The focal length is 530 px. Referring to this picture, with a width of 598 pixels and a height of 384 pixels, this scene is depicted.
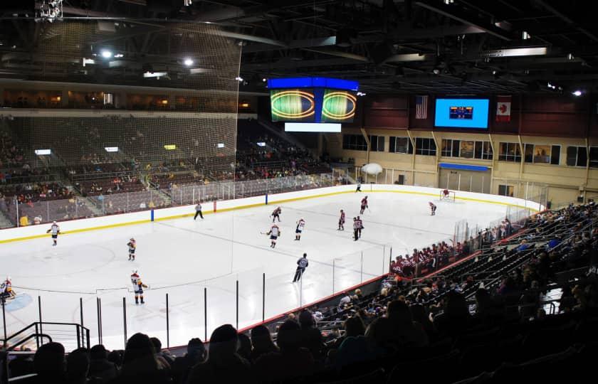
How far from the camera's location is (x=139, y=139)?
9.82m

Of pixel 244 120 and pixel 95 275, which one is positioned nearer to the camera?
pixel 95 275

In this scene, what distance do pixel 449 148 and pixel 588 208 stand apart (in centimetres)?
1812

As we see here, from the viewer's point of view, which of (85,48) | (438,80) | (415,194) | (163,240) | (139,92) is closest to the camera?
(85,48)

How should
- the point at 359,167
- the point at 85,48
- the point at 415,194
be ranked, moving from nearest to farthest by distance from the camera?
the point at 85,48 < the point at 415,194 < the point at 359,167

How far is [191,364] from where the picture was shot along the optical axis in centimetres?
375

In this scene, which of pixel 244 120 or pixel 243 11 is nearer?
pixel 243 11

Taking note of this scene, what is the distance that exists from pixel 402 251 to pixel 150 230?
10227 mm

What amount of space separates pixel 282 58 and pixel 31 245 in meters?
11.2

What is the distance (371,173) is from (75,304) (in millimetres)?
30698

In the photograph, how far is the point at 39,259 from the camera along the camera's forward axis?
16953 millimetres

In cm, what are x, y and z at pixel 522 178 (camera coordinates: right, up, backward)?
(1470, 87, -3488)

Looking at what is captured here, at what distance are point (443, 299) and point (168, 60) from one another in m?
6.12

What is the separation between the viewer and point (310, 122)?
77.7 ft

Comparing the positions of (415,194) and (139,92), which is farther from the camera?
(415,194)

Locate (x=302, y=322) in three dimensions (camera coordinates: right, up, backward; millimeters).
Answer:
(26, -1068, -4328)

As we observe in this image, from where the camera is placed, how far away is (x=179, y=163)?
39.5 ft

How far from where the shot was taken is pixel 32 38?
21.4 ft

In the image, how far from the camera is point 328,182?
117 feet

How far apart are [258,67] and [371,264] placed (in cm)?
1050

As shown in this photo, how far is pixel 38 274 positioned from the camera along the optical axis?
50.3ft

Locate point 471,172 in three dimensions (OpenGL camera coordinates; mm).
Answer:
(12206, 1384, -37438)

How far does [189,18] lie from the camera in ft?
36.8
